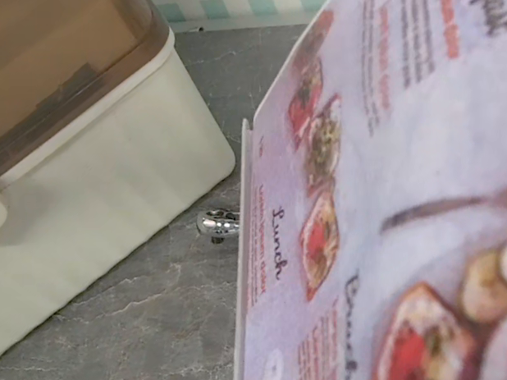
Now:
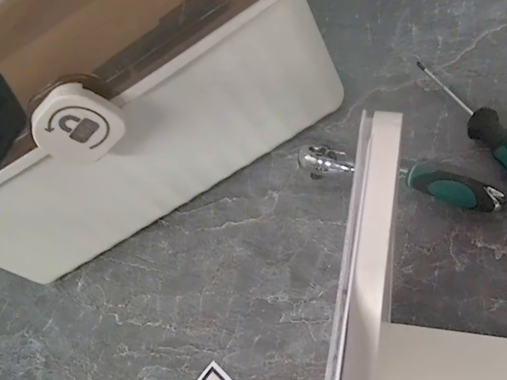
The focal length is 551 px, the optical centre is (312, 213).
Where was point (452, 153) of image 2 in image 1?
hidden
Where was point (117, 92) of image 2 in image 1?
out of view
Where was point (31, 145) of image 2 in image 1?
out of view
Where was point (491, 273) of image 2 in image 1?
hidden
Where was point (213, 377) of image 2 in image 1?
out of view
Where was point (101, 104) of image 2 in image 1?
out of view
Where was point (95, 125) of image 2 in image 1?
out of view
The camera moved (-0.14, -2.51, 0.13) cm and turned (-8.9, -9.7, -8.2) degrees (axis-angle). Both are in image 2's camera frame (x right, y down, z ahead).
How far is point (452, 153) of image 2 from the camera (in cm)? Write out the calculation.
Same point in image 1: hidden, so can't triangulate
Estimated depth: about 39.8 cm
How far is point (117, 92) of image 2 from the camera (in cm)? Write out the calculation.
Same point in image 1: out of view, so can't triangulate
Estimated depth: about 35.4 cm
